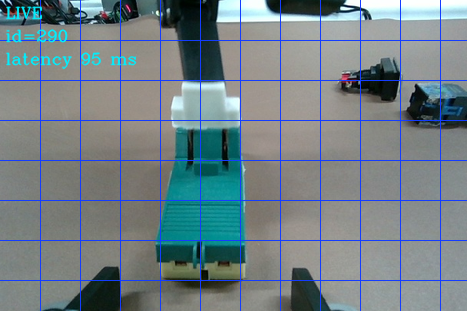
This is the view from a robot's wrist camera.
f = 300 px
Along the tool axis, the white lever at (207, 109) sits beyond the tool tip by 0.5 in.
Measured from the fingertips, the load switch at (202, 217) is 1.6 in away.
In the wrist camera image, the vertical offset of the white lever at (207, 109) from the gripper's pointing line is 3.8 in up.
